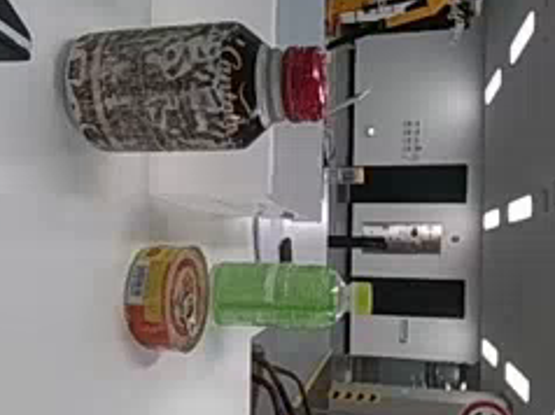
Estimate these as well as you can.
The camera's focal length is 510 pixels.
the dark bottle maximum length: 13.3 cm
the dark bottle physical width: 6.0 cm
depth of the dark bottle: 24.6 cm
